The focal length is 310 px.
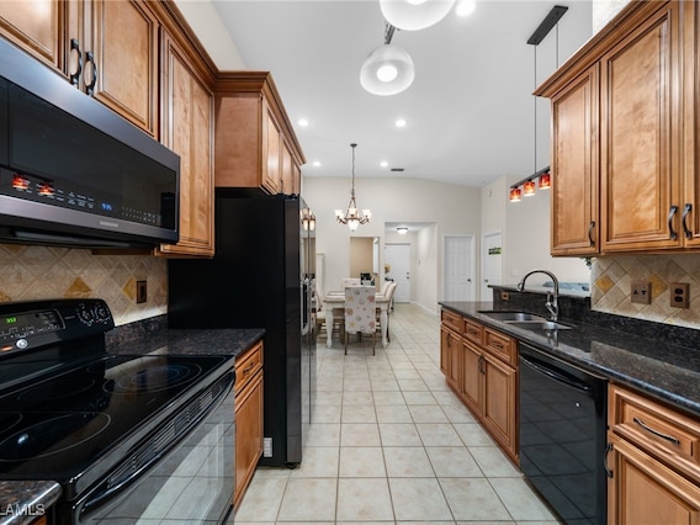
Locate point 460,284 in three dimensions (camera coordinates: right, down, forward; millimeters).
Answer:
(2792, 543, 7725)

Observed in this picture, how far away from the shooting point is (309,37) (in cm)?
289

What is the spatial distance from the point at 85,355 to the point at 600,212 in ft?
8.48

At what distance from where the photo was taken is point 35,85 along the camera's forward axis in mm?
791

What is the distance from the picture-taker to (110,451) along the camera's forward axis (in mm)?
713

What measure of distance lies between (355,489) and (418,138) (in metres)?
4.81

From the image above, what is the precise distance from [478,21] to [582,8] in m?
0.82

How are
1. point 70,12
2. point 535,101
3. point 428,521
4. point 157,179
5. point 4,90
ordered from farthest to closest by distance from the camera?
point 535,101
point 428,521
point 157,179
point 70,12
point 4,90

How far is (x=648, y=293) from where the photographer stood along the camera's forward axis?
165 centimetres

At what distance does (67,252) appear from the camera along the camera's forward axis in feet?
4.54

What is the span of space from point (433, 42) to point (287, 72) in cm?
156

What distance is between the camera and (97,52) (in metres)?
1.07

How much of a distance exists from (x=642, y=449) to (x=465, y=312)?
1.54 metres

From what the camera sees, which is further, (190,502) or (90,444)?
(190,502)

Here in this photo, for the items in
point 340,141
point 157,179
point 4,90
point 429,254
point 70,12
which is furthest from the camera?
point 429,254

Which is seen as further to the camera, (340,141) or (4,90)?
(340,141)

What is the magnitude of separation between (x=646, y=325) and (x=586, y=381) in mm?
695

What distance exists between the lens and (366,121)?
14.8ft

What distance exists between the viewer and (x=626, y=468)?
1.15 m

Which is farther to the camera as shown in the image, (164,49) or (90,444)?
(164,49)

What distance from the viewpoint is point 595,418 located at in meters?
1.27

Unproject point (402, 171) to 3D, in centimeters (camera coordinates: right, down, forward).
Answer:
(118, -202, 687)

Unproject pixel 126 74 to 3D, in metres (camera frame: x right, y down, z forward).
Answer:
(-0.86, -0.72, 1.20)
